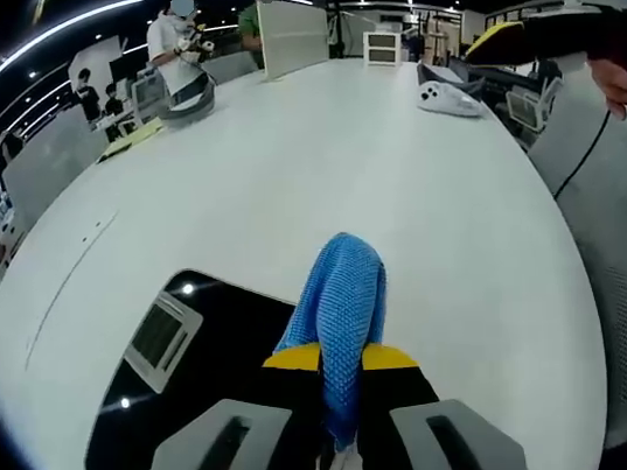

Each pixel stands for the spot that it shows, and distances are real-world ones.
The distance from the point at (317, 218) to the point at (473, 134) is 32.3 cm.
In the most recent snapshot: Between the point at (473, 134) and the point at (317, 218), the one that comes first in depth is the point at (317, 218).
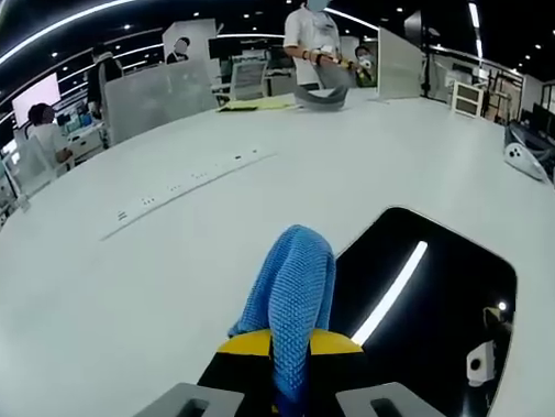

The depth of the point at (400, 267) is 15.6 cm.
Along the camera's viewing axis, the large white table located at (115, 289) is 16.1 cm out.
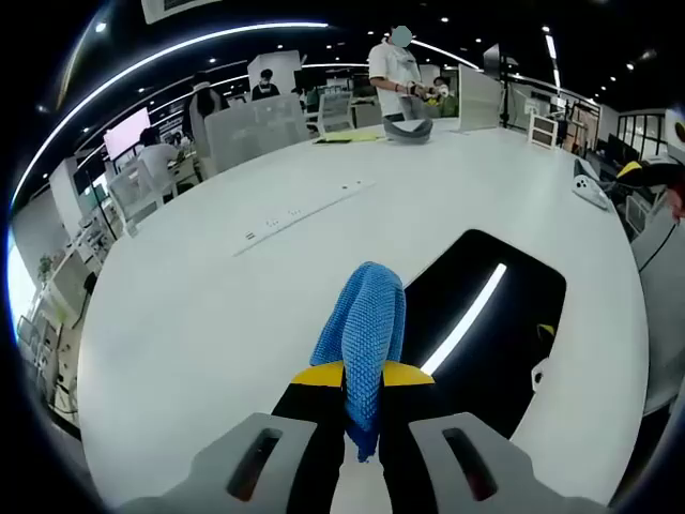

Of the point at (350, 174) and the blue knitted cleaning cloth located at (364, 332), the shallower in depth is the blue knitted cleaning cloth located at (364, 332).
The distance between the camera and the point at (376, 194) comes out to 38.6 cm.
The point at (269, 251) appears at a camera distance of 29.3 cm.
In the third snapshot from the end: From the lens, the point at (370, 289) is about 11.4 cm away.
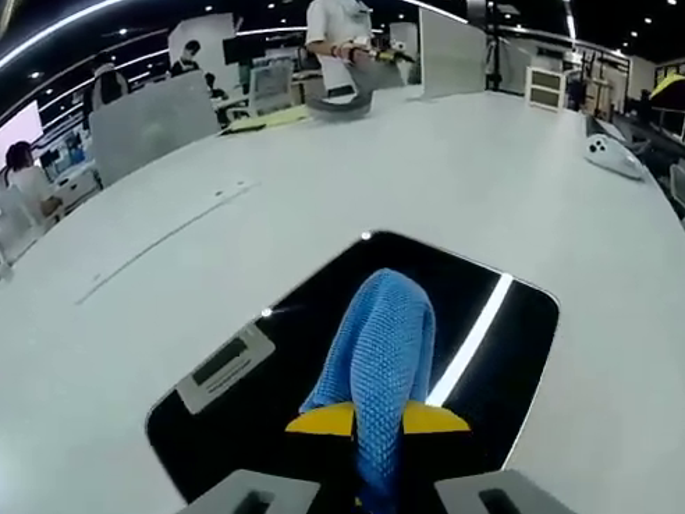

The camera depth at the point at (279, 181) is 37.6 cm.
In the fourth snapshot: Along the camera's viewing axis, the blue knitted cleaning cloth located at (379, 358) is 10.4 cm out.
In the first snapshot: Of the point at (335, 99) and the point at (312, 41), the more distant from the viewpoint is the point at (312, 41).
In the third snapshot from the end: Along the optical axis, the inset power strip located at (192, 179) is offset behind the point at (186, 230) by 9.6 cm.
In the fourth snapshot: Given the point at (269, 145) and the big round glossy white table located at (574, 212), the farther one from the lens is the point at (269, 145).
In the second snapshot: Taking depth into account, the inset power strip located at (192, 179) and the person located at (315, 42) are 140.6 cm apart.
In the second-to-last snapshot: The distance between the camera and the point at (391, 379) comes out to 8.1 cm.
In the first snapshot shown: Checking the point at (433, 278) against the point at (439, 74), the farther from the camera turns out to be the point at (439, 74).
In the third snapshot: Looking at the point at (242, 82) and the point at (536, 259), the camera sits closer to the point at (536, 259).
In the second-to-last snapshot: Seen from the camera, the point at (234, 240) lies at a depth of 32.7 cm.
